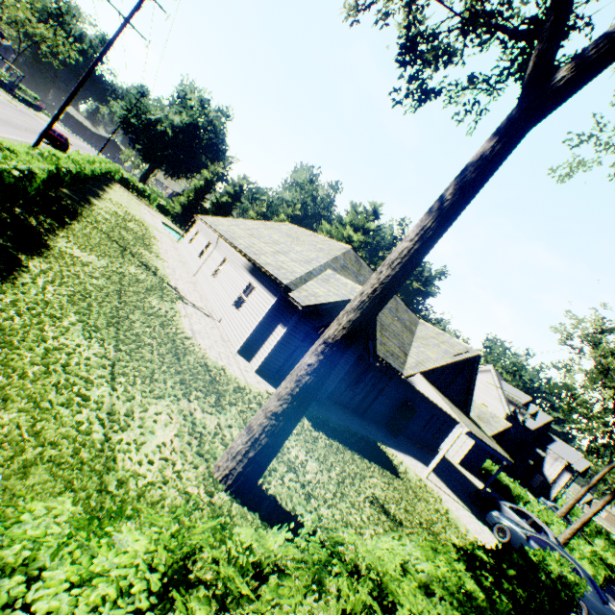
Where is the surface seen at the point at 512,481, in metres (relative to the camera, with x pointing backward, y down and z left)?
(-30.11, 17.08, -20.09)

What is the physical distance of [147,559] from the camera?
70.5 inches

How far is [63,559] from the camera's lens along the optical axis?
61.9 inches

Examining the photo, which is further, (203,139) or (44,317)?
(203,139)

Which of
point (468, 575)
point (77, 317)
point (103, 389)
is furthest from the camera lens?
point (77, 317)

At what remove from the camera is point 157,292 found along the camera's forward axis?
1243 cm

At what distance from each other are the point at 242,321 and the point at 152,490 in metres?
9.42

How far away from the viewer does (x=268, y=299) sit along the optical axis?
1306 centimetres

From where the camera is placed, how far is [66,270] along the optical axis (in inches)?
344

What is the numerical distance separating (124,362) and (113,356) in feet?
0.86

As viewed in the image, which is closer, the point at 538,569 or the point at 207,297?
the point at 538,569

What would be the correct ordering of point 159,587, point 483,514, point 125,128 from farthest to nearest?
point 125,128 > point 483,514 > point 159,587

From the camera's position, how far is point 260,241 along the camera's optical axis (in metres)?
19.6

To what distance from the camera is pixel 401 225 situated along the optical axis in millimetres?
76625

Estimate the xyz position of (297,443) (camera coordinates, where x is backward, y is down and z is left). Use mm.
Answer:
(-8867, 3921, 291)

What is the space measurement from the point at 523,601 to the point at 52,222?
54.8 ft

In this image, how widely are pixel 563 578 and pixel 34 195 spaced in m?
21.3

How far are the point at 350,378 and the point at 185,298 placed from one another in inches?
368

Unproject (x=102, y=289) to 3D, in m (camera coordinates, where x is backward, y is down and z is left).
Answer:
(-9.14, -0.53, 6.10)

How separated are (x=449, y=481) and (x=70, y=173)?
26.6 metres

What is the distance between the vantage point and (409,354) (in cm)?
2025

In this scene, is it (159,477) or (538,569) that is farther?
(538,569)

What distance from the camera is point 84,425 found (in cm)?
462
